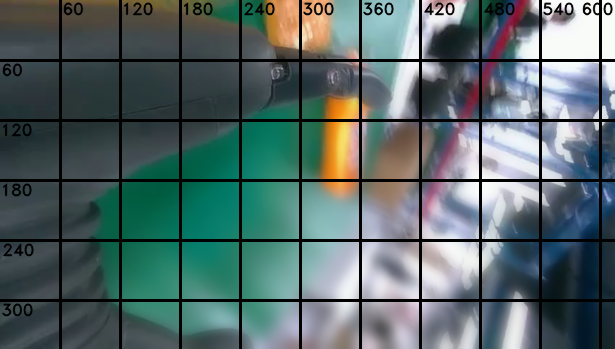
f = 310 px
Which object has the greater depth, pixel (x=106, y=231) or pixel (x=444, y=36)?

The farther one is pixel (x=444, y=36).

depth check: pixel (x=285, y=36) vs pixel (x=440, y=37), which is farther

Pixel (x=440, y=37) lies farther out.

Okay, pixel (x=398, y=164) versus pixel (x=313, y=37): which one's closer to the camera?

Pixel (x=313, y=37), I think.

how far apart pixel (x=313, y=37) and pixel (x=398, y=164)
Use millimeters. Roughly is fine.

The distance is about 574 millimeters.

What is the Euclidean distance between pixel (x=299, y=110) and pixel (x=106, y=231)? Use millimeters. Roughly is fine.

It comes to 306 millimeters.

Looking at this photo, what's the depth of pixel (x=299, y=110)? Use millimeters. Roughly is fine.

Depth: 486 millimeters.

